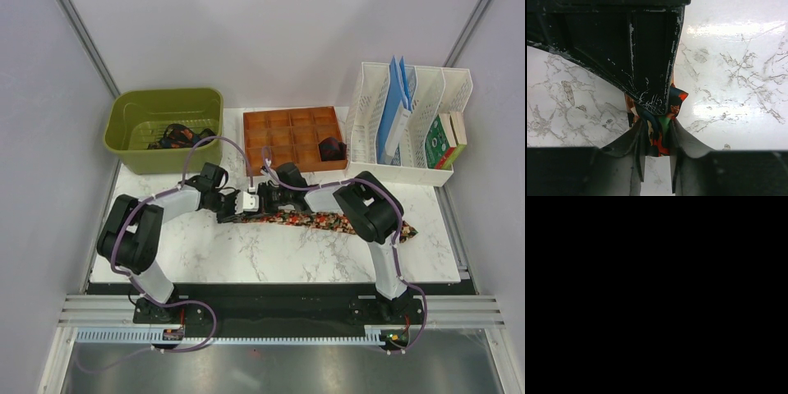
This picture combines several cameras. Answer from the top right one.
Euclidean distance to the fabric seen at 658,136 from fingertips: 0.026 metres.
